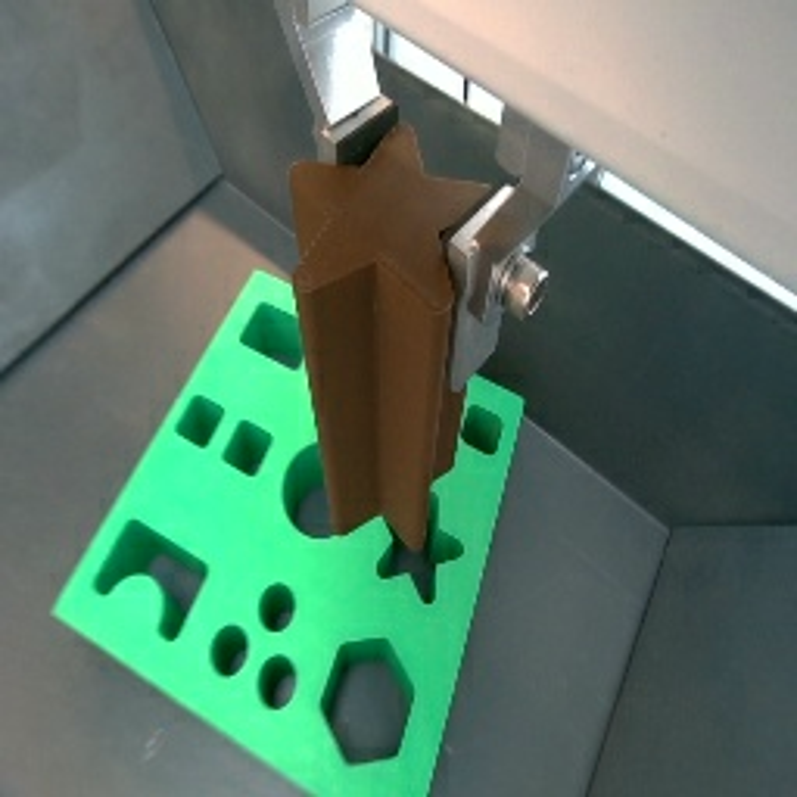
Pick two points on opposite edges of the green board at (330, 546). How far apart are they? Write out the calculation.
Physical size ≈ 22.7 cm
Edge pixels: (155, 442), (468, 628)
Size in pixels = √((468 − 155)² + (628 − 442)²) = 364 px
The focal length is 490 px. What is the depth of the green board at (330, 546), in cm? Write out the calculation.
Depth = focal length × physical size / size in pixels = 490 × 22.7 / 364 = 30.6 cm
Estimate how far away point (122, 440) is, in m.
0.387
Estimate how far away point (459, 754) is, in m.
0.308
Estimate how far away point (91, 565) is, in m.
0.296
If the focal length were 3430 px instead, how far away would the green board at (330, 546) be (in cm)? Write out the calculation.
Depth = focal length × physical size / size in pixels = 3430 × 22.7 / 364 = 213.9 cm
